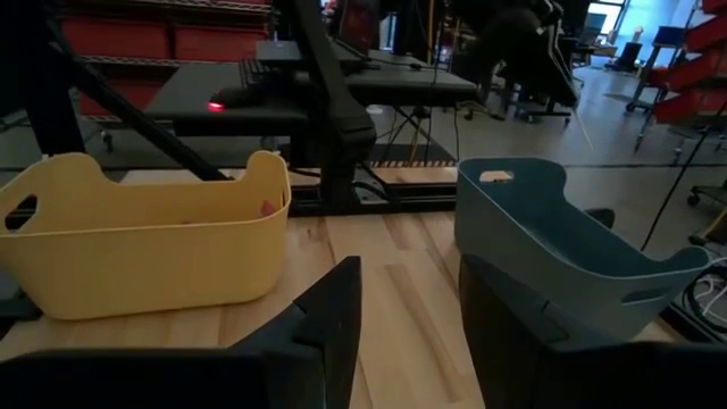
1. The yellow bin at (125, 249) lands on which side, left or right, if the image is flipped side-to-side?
right
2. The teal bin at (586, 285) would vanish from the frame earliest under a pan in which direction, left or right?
left
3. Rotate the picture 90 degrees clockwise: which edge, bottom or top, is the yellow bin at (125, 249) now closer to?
top
